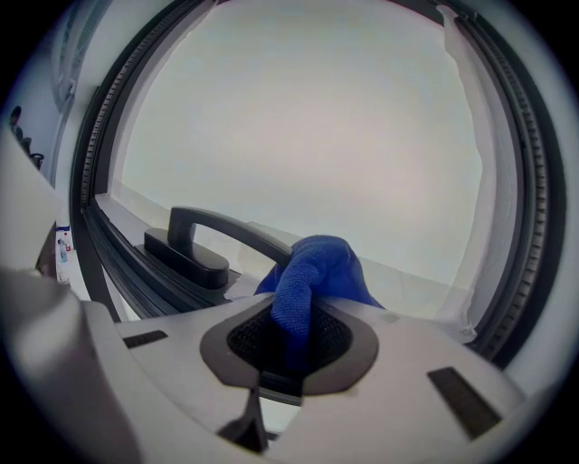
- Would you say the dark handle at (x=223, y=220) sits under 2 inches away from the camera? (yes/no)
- no
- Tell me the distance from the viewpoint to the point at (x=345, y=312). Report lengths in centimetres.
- 6.9 centimetres or so.
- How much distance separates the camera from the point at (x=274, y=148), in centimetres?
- It's 11.7 centimetres away.
